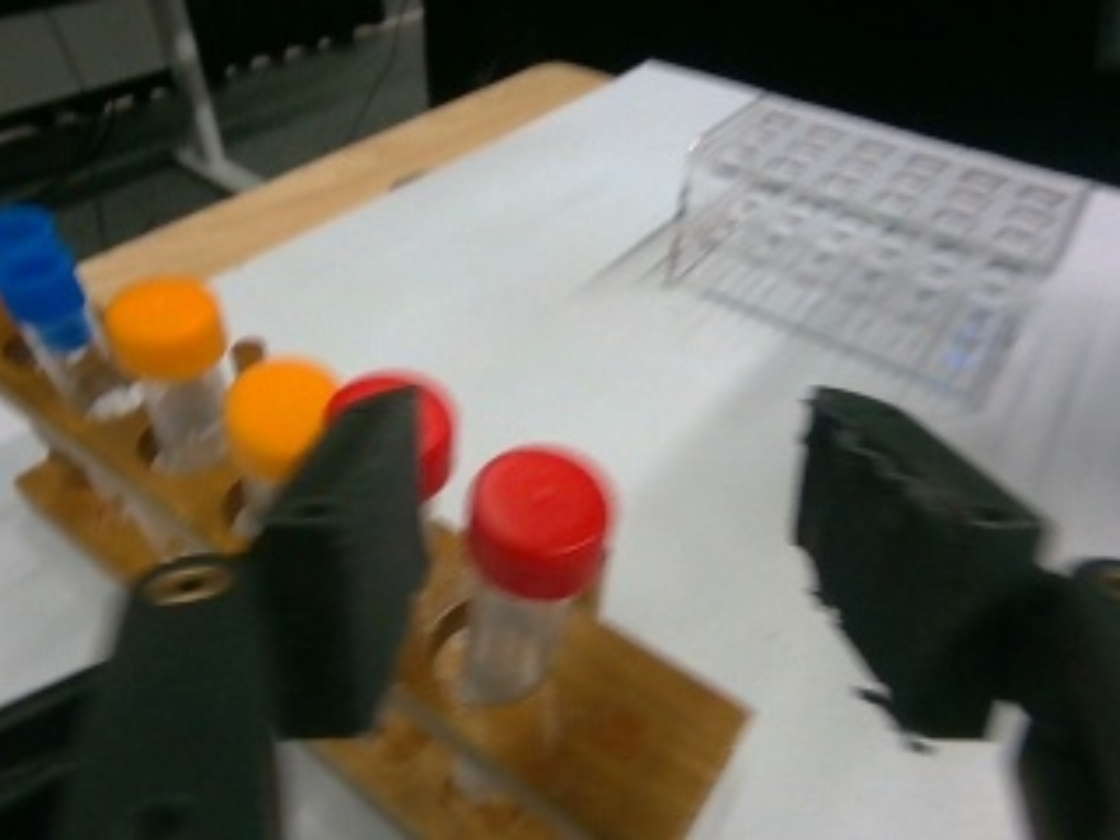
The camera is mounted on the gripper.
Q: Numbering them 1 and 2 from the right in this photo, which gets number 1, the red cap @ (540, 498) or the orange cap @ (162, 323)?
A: The red cap
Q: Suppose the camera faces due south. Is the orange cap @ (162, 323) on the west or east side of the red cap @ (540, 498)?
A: East
